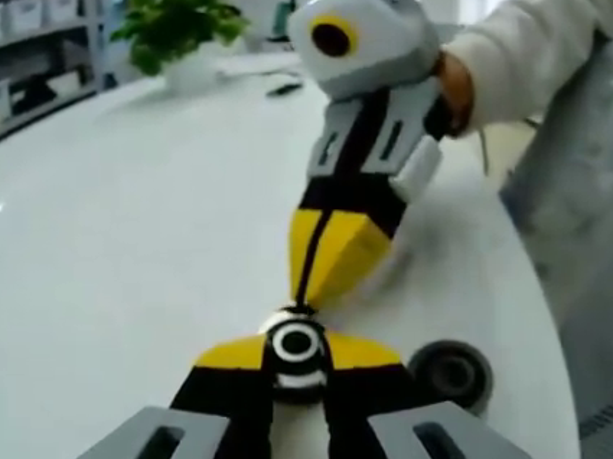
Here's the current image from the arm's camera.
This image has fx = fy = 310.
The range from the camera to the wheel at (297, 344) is 0.131 meters.
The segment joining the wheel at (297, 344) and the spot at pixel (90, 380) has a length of 0.113 meters.
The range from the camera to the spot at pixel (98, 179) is 0.306 meters.
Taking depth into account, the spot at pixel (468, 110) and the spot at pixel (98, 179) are 0.384 meters apart.
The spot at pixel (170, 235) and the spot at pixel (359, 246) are 0.153 meters apart.
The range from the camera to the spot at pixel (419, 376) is 0.112 meters.
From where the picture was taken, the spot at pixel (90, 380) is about 0.118 meters away.
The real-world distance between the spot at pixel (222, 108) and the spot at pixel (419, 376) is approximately 0.545 meters.
